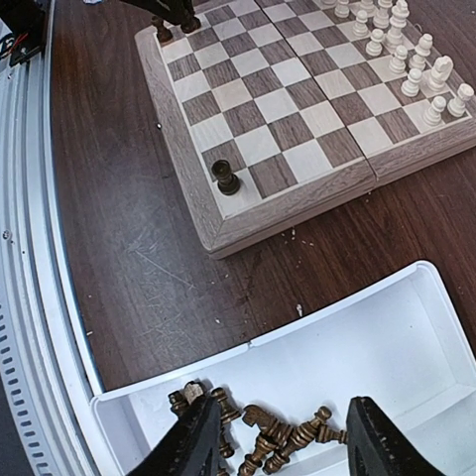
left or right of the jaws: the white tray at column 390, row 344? Right
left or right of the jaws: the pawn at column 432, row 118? Right
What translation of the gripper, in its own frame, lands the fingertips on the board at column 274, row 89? 0.6 cm to the left, 9.3 cm up, 24.6 cm forward
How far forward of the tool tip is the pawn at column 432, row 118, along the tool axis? 21.1 cm
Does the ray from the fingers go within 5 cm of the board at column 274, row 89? No
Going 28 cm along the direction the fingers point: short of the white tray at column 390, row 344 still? No
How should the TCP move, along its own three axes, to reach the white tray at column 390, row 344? 8.3 cm to the right, 8.4 cm down, 12.2 cm forward
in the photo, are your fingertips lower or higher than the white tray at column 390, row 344 Lower
